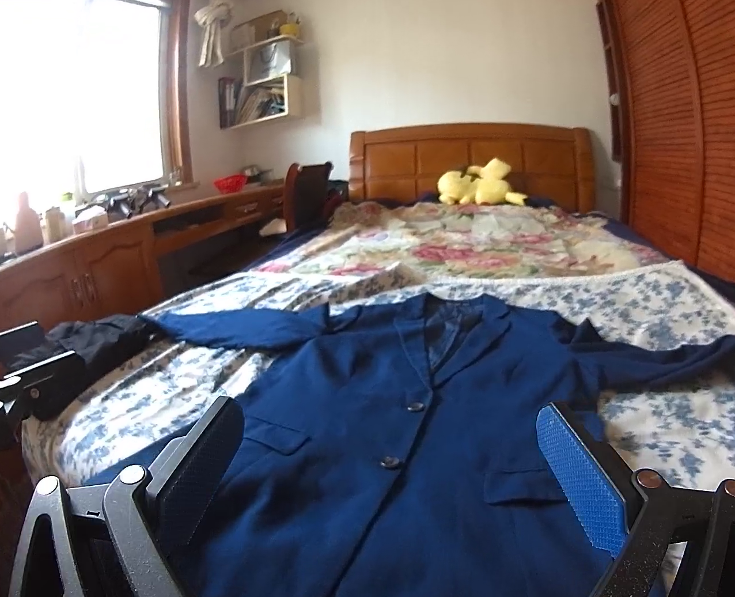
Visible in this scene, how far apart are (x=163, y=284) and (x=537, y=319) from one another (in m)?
1.520

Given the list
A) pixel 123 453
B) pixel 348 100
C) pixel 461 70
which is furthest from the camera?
pixel 348 100

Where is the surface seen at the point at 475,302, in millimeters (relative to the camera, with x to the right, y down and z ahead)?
(224, 9, 716)

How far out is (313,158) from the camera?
2.249 metres

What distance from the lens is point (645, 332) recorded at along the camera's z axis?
485mm

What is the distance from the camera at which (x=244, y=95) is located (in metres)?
2.002

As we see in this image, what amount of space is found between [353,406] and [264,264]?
90.5 centimetres

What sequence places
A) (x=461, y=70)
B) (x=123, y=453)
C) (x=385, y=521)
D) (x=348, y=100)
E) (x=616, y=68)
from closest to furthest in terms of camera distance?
(x=385, y=521) < (x=123, y=453) < (x=616, y=68) < (x=461, y=70) < (x=348, y=100)

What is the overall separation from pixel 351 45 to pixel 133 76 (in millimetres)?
1377

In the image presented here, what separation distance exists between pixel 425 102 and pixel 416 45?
39.4 cm

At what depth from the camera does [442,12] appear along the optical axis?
1629 millimetres

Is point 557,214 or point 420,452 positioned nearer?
point 420,452

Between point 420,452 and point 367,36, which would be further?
point 367,36

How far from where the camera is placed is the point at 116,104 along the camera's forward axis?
135.9 cm

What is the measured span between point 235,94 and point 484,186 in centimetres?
173.6

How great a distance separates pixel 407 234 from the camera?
4.746 ft

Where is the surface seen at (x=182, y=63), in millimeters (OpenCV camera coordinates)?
(-1165, -1432, 1603)

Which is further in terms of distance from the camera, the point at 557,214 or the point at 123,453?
the point at 557,214

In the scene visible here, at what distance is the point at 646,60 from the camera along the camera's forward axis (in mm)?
882

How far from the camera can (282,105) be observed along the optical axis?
1.975 m

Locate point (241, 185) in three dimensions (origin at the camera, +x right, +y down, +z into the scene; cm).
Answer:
(-78.0, -68.8, 201.2)

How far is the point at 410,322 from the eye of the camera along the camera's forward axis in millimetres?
666

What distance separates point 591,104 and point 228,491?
2.353 metres
